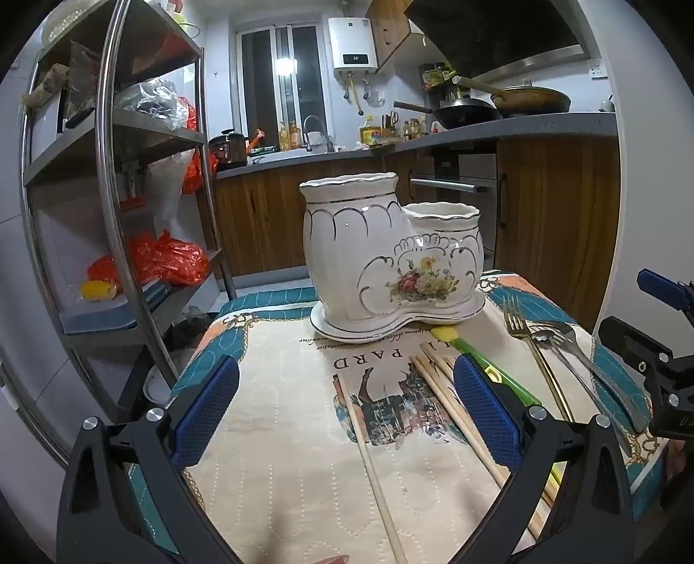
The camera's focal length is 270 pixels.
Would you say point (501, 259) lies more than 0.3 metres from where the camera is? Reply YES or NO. YES.
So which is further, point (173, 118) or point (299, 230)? point (299, 230)
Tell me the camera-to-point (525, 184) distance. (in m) 0.494
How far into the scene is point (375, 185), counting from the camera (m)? 0.188
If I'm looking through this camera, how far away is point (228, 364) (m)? 0.101
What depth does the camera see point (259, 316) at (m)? 0.306
